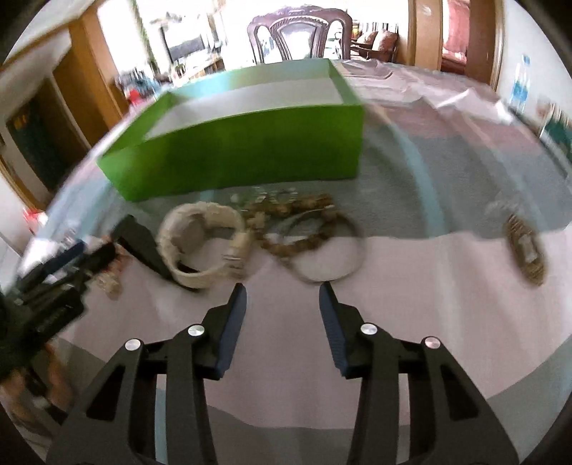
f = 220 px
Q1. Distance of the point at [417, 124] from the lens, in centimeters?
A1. Somewhere near 24cm.

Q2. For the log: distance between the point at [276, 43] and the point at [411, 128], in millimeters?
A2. Straight line: 835mm.

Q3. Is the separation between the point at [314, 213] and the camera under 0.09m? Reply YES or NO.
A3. NO

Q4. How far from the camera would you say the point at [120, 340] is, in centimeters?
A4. Estimated at 13cm.

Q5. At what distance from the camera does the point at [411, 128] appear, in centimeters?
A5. Its depth is about 24cm.

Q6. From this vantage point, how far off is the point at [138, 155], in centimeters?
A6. 17cm, roughly.

